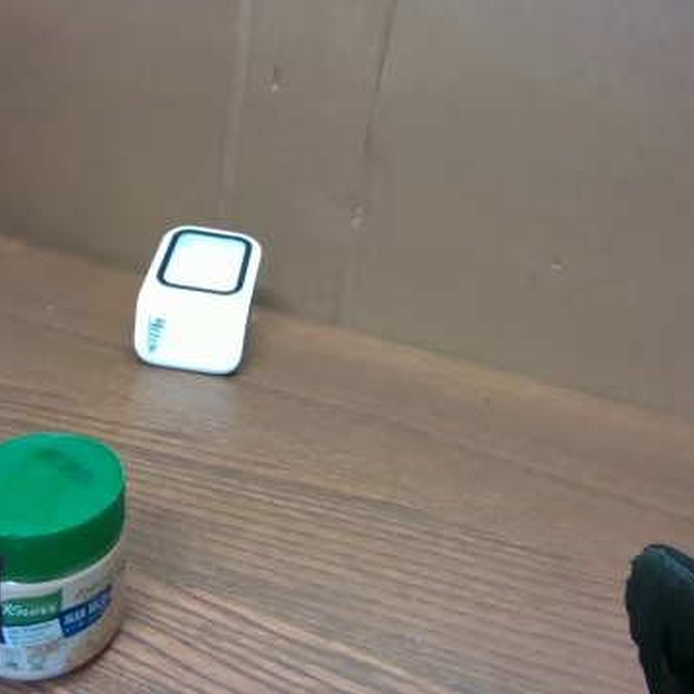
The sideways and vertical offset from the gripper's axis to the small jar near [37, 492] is 0.118 m to the left and 0.086 m down.
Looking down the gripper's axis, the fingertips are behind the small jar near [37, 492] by 0.129 m.
